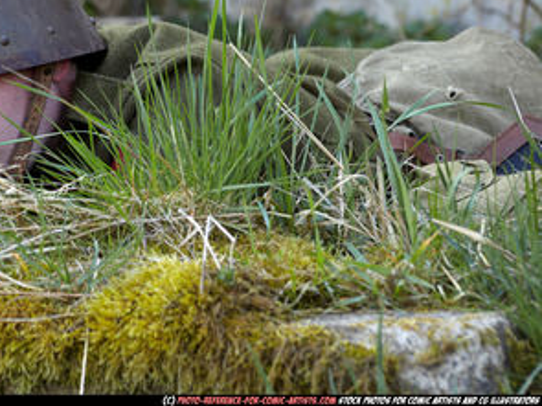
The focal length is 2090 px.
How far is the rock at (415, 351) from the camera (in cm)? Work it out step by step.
Edge pixels: (300, 324), (510, 324)
True span ≈ 28.9 cm
Span in pixels = 510 − 300 = 210 px
Distance = focal length × true span ÷ span in pixels = 2090 × 28.9 ÷ 210 = 287.6 cm
